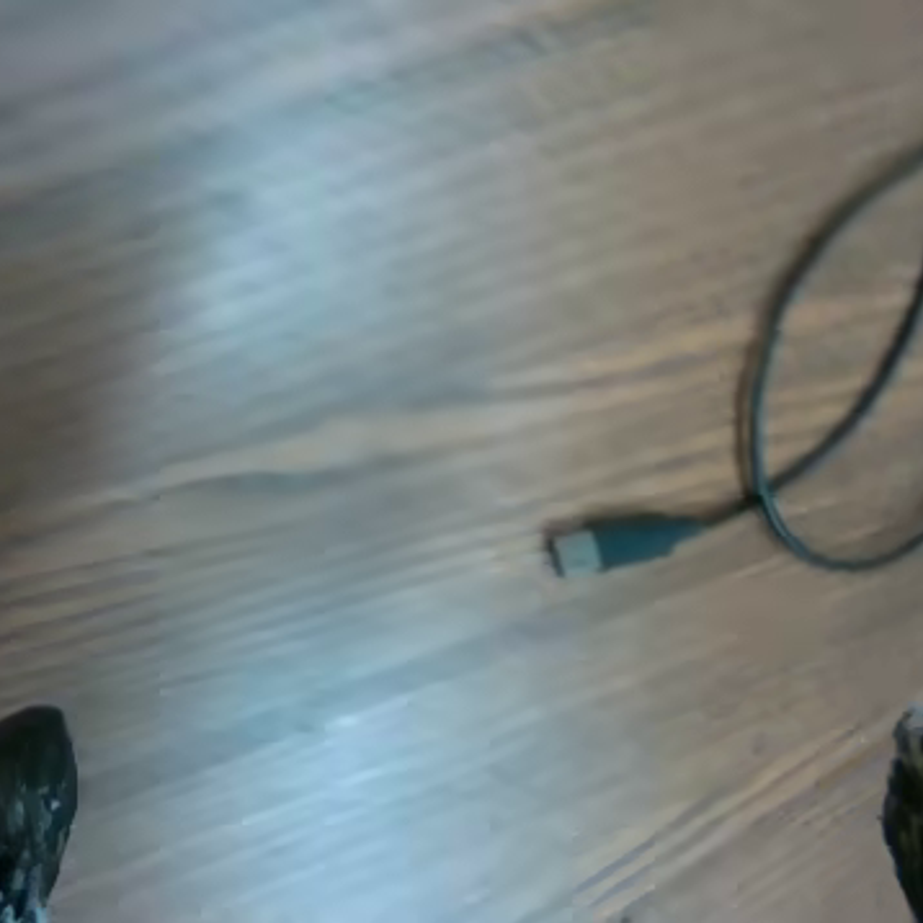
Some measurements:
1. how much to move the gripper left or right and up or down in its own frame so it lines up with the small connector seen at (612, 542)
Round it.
4 centimetres right and 6 centimetres down
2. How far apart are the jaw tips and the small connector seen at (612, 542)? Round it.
approximately 17 centimetres
